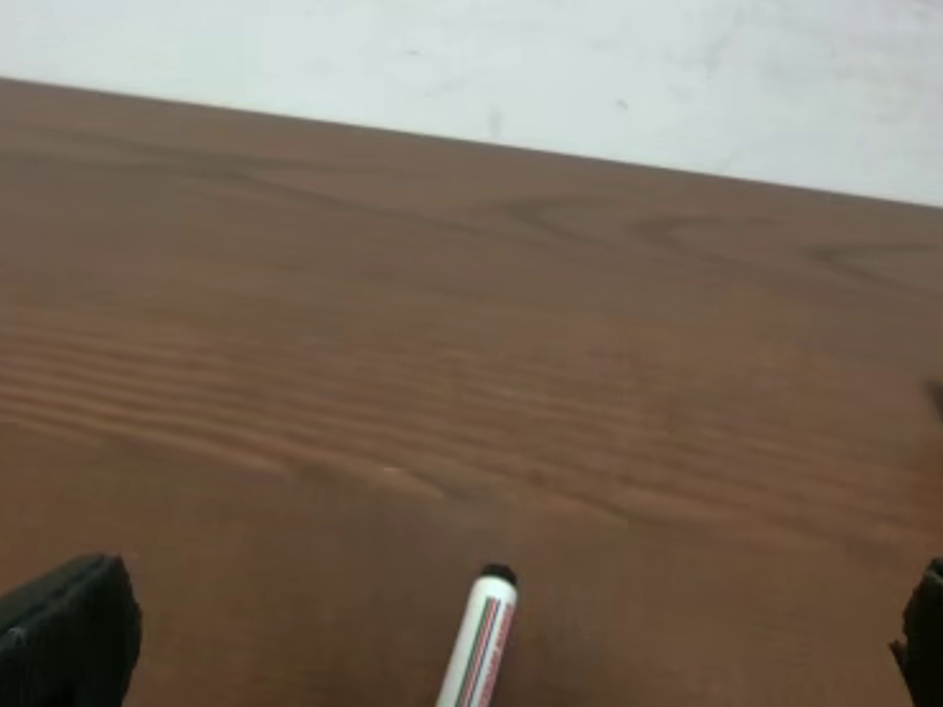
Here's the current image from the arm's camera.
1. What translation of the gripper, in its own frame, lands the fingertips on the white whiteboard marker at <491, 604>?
0.6 cm left, 13.2 cm down, 12.9 cm forward.
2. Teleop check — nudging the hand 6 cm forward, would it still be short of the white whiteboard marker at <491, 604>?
Yes.
